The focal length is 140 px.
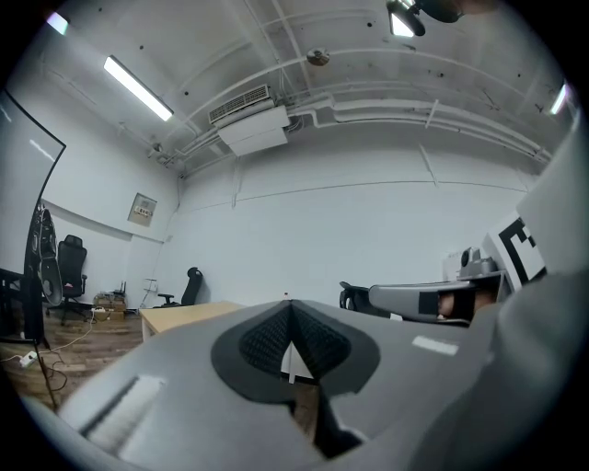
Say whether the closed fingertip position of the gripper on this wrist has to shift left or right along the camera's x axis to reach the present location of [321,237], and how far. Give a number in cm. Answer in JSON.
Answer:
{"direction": "right", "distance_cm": 30.6}

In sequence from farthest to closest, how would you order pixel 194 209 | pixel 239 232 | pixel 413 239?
pixel 194 209 → pixel 239 232 → pixel 413 239

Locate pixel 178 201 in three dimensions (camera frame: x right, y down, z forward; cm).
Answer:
(-268.4, -76.0, 268.0)

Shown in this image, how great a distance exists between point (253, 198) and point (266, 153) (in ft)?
3.002

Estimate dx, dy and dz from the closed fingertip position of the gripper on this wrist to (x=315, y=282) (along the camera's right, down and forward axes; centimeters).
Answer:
(22.3, 45.1, 124.3)

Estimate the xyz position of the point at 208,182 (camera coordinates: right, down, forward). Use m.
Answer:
(-1.697, -1.028, 2.471)

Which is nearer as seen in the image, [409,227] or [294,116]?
[409,227]

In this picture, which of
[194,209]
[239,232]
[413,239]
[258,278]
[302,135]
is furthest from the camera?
[194,209]

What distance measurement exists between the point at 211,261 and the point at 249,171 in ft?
5.124

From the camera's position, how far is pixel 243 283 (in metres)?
1.599

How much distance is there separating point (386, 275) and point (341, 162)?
4.801 feet

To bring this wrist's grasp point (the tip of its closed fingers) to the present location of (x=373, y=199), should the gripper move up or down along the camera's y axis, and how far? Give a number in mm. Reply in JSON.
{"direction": "up", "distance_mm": 436}

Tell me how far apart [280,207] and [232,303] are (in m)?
1.346

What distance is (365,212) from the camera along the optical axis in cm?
139.2

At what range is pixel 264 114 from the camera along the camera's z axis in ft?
4.578

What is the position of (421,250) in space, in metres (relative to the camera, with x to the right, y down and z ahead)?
(1.301, 0.177, 1.103)

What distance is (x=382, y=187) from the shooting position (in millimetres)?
1404

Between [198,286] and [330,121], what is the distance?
276.9cm

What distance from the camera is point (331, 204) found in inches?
60.64

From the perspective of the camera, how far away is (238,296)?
157.0cm

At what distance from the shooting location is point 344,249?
135.7 cm

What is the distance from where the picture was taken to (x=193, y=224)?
2253 mm

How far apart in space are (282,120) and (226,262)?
6.580ft

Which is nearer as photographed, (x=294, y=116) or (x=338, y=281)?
(x=338, y=281)

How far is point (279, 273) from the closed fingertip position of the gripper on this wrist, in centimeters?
145.1

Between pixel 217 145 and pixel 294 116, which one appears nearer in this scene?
pixel 294 116

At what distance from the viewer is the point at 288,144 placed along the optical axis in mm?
2073
